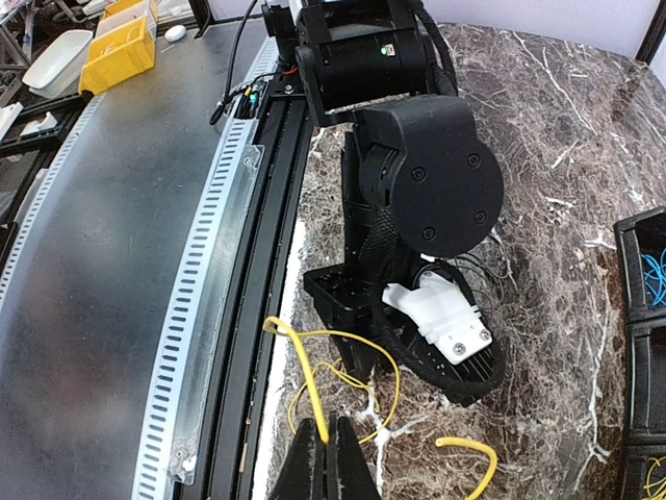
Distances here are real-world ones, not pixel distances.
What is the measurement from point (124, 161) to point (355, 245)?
432mm

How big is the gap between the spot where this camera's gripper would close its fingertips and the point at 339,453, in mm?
24

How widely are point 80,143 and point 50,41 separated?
323.7 cm

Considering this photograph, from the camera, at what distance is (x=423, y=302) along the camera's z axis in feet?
0.68

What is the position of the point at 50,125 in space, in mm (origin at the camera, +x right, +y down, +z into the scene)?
(-577, -265, 570)

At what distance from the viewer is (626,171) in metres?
0.37

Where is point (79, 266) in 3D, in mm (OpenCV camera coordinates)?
(-331, 21, 407)

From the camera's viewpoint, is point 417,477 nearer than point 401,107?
No

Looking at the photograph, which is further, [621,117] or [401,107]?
[621,117]

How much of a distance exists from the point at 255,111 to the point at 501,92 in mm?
372

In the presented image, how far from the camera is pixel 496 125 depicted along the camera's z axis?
1.408 feet

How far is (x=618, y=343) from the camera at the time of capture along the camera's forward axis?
284 mm

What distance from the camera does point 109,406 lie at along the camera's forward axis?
0.32 metres

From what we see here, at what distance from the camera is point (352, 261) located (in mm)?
243

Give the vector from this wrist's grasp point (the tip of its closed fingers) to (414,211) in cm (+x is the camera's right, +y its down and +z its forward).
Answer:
(3.8, -6.8, 5.4)

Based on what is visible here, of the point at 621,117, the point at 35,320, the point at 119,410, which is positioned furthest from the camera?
the point at 621,117

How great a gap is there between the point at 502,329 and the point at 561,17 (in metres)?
0.68

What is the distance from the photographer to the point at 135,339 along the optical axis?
0.35m

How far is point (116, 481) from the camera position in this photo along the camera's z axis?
0.28 meters

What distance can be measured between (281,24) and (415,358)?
454mm

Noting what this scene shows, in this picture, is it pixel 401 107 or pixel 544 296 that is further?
pixel 544 296

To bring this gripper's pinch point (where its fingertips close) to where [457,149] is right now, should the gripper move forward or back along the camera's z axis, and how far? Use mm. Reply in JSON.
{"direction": "forward", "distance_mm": 46}

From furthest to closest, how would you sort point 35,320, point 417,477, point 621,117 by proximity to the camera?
point 621,117 → point 35,320 → point 417,477

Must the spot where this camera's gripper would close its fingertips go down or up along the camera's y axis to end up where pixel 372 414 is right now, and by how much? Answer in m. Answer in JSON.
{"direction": "down", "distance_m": 0.095}

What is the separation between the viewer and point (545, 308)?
31.6 centimetres

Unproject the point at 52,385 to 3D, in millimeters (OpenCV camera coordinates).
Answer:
(-338, 168, 335)

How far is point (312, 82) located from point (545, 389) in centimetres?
33.2
